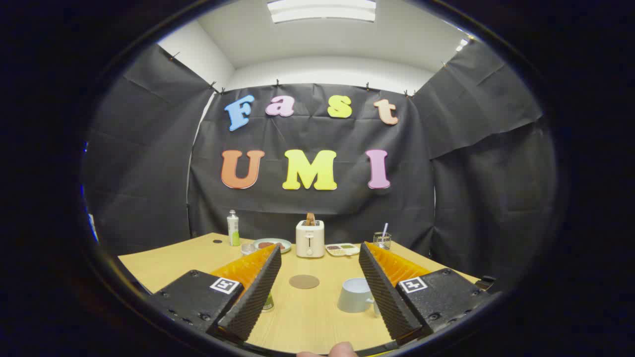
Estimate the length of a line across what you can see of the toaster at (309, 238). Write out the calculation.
True size ≈ 11.8 cm
Edges: (295, 238), (324, 238)
Size in pixels = 324 - 295 = 29 px
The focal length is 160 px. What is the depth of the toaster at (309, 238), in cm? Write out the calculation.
Distance from the camera = focal length × true size / size in pixels = 160 × 11.8 / 29 = 65.1 cm
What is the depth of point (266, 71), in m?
1.075
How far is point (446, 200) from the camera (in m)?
0.837
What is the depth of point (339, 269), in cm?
48.4
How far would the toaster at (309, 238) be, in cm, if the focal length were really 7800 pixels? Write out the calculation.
Distance from the camera = focal length × true size / size in pixels = 7800 × 11.8 / 29 = 3173.8 cm
